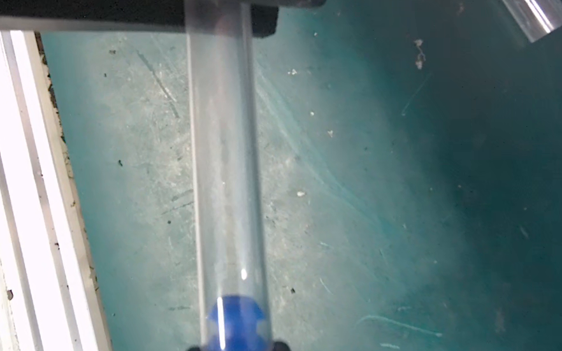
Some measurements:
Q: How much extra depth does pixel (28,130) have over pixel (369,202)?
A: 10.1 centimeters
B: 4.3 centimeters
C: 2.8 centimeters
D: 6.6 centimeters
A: B
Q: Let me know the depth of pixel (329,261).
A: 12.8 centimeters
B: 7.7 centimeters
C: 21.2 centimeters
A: C
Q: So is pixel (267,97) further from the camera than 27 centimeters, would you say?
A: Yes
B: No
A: B
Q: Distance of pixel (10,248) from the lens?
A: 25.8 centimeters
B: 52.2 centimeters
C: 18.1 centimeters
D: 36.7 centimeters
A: A
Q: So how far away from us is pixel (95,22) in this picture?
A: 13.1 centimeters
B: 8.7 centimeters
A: B
